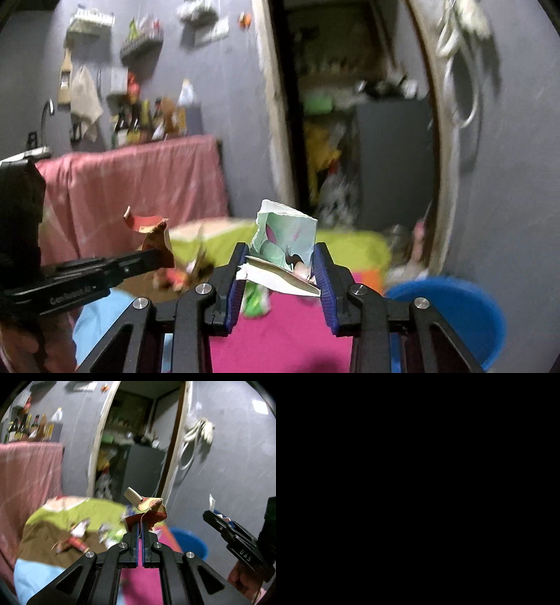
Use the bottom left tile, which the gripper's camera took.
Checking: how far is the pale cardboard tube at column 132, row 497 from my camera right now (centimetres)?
approx. 12.6 centimetres
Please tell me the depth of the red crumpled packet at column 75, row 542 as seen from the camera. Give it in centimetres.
approx. 18.0 centimetres
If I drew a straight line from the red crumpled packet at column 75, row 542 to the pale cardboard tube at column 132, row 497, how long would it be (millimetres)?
approx. 167 millimetres
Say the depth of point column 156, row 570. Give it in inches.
approx. 7.9 inches
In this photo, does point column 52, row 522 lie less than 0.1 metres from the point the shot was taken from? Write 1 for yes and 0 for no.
0
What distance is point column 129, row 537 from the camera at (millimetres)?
approx. 91 millimetres
